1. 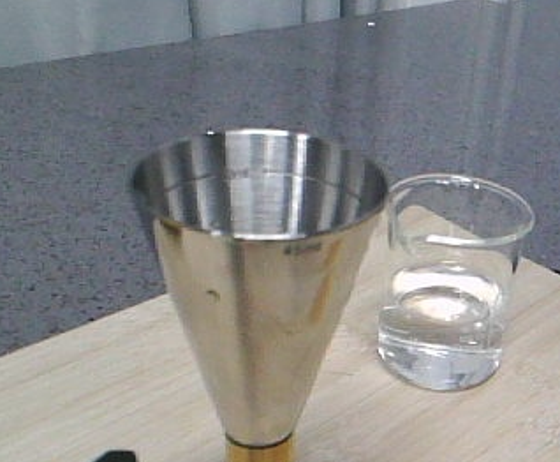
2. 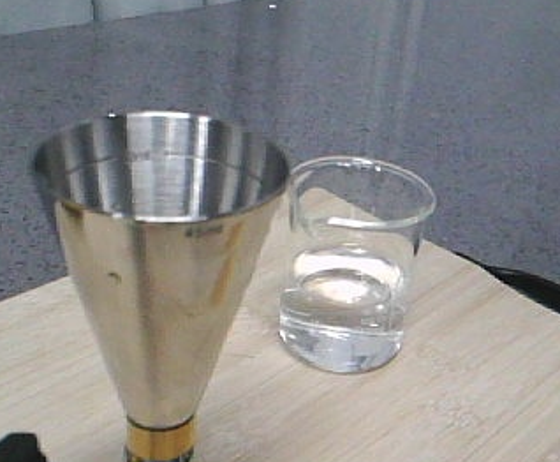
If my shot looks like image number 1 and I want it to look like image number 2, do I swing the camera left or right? Right
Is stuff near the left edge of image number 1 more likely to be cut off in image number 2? Yes
